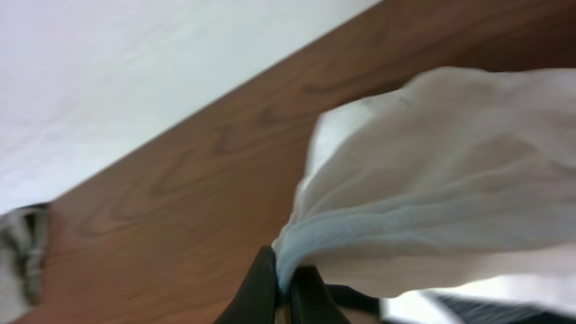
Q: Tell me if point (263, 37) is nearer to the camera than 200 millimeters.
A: No.
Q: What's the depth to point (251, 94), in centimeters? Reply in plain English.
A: Point (251, 94) lies at roughly 47.0 centimeters from the camera.
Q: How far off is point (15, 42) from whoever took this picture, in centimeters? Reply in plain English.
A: From the viewpoint of this photo, point (15, 42) is 32.8 centimeters away.
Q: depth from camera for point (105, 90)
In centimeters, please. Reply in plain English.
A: The distance between the lens and point (105, 90) is 41.5 centimeters.
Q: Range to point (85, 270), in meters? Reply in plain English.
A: From where the picture was taken, point (85, 270) is about 0.525 meters away.
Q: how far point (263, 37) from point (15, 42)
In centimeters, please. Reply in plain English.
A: The real-world distance between point (263, 37) and point (15, 42) is approximately 28.8 centimeters.
